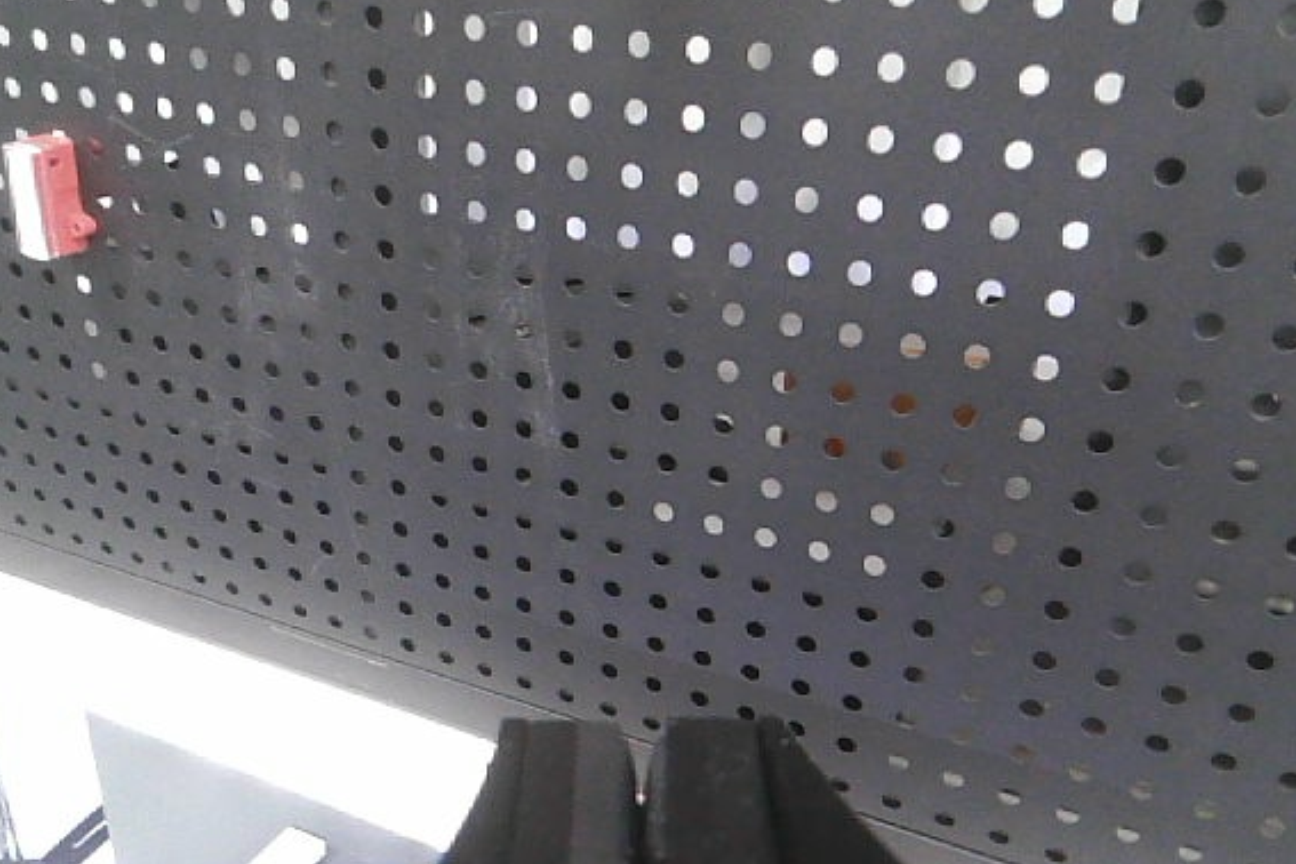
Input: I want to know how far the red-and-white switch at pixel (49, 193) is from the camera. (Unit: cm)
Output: 36.3 centimeters
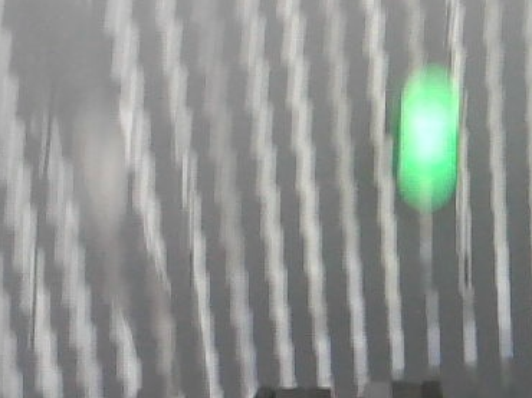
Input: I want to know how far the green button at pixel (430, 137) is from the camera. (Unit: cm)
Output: 26.5 centimeters
